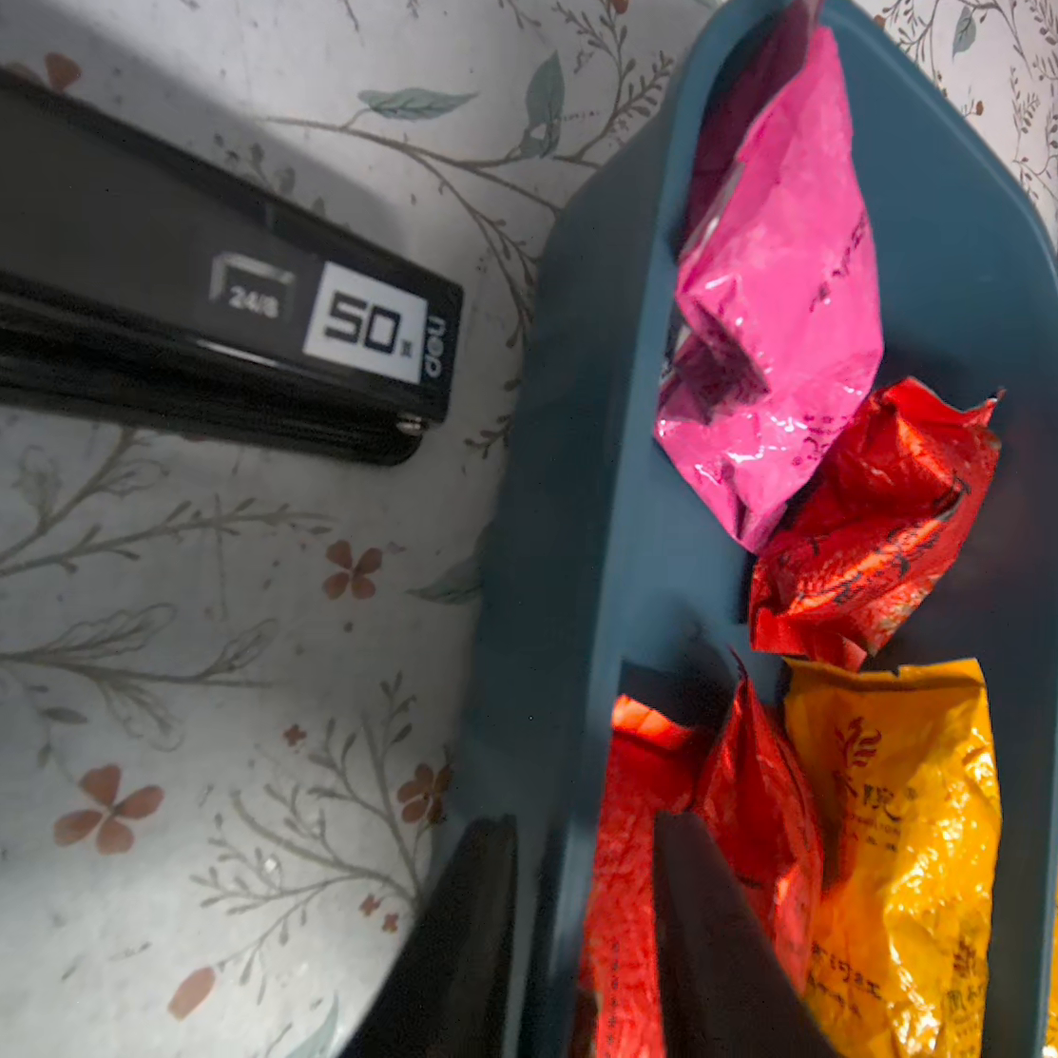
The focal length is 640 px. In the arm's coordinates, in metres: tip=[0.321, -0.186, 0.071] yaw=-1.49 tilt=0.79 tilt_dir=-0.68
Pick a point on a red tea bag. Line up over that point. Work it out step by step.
Red tea bag: at (845, 572)
Where the gripper would land: (574, 850)
Offset right in the picture ≈ 0.103 m
Offset up in the picture ≈ 0.034 m
Picture right, in the arm's axes = (cos(yaw), sin(yaw)) = (cos(-1.49), sin(-1.49)) = (0.081, -0.997)
Picture up, in the arm's axes = (-sin(yaw), cos(yaw)) = (0.997, 0.081)
Move = offset right × picture right + offset up × picture up = 0.103 × (0.081, -0.997) + 0.034 × (0.997, 0.081) = (0.042, -0.100) m
Goal = tip + move = (0.321, -0.186) + (0.042, -0.100) = (0.363, -0.286) m
Length of the move = √(0.042² + (-0.100)²) = 0.108 m
Lined up before moving (within 0.02 m)? 0.108 ≥ 0.02, so no
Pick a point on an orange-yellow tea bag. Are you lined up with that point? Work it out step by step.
Orange-yellow tea bag: at (890, 735)
Where the gripper would land: (574, 850)
Offset right in the picture ≈ 0.107 m
Offset up in the picture ≈ -0.005 m (measured in the arm's xy plane; from this camera angle, the point appears above the landing spot)
Picture right, in the arm's axes = (cos(yaw), sin(yaw)) = (cos(-1.49), sin(-1.49)) = (0.081, -0.997)
Picture up, in the arm's axes = (-sin(yaw), cos(yaw)) = (0.997, 0.081)
Move = offset right × picture right + offset up × picture up = 0.107 × (0.081, -0.997) + (-0.005) × (0.997, 0.081) = (0.004, -0.107) m
Goal = tip + move = (0.321, -0.186) + (0.004, -0.107) = (0.325, -0.293) m
Length of the move = √(0.004² + (-0.107)²) = 0.107 m
Lined up (within 0.02 m)? 0.107 ≥ 0.02, so no
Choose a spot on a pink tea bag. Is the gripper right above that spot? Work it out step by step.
Pink tea bag: at (776, 358)
Where the gripper would land: (574, 850)
Offset right in the picture ≈ 0.043 m
Offset up in the picture ≈ 0.075 m
Picture right, in the arm's axes = (cos(yaw), sin(yaw)) = (cos(-1.49), sin(-1.49)) = (0.081, -0.997)
Picture up, in the arm's axes = (-sin(yaw), cos(yaw)) = (0.997, 0.081)
Move = offset right × picture right + offset up × picture up = 0.043 × (0.081, -0.997) + 0.075 × (0.997, 0.081) = (0.078, -0.037) m
Goal = tip + move = (0.321, -0.186) + (0.078, -0.037) = (0.399, -0.223) m
Length of the move = √(0.078² + (-0.037)²) = 0.086 m
Lined up (within 0.02 m)? 0.086 ≥ 0.02, so no
